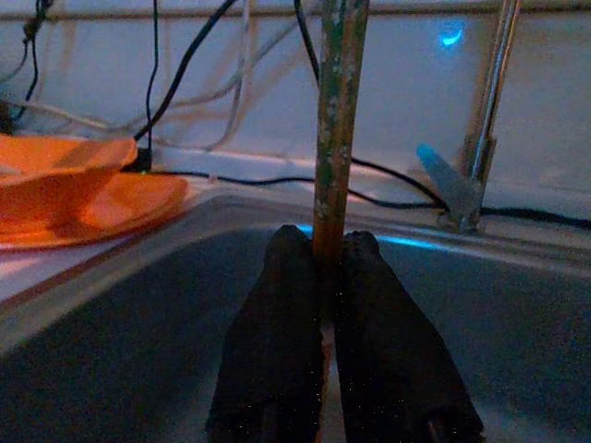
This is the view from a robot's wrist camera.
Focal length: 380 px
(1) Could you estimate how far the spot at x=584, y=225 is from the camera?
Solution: 35.9cm
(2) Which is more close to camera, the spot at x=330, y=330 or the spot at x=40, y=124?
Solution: The spot at x=330, y=330
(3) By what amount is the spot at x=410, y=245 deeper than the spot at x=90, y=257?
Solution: 6.3cm
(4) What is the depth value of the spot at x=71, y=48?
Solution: 49.5cm
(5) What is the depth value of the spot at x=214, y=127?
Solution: 47.0cm
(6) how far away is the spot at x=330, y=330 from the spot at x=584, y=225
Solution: 37.8cm
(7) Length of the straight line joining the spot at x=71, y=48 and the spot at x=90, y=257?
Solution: 36.8cm
